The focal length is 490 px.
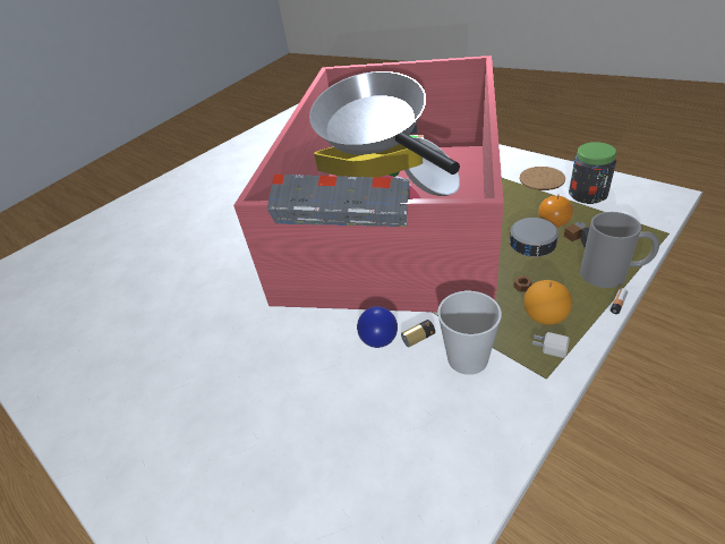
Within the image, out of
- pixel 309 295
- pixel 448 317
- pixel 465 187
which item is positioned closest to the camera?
pixel 448 317

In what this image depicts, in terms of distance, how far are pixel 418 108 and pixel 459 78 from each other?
0.222 m

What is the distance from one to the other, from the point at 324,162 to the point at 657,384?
147.1 cm

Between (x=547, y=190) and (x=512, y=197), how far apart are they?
0.264 ft

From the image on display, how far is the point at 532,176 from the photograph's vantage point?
43.40 inches

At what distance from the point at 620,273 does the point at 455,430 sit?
392 mm

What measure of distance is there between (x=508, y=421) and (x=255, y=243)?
467mm

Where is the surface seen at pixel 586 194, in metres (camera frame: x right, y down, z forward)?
(0.456, -0.158, 0.991)

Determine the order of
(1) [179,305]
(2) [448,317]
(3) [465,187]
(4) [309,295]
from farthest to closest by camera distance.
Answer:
(3) [465,187], (1) [179,305], (4) [309,295], (2) [448,317]

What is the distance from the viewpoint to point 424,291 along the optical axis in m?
0.800

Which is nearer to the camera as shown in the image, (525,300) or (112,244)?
(525,300)

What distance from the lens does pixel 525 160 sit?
3.838 feet

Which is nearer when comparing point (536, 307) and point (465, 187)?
point (536, 307)

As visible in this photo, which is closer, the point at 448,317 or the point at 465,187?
the point at 448,317

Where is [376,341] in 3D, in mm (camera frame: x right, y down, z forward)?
(22, 108, 750)

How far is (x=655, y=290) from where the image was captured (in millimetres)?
2052

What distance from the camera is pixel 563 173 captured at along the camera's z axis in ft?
3.589

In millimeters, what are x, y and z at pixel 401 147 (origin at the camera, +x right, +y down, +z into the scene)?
(80, -254, 997)

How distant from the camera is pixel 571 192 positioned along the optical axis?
1.019 m

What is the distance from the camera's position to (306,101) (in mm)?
1039

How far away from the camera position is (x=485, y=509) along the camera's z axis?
1.900 feet

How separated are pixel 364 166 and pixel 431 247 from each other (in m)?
0.232

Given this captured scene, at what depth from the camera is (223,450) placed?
0.681 m
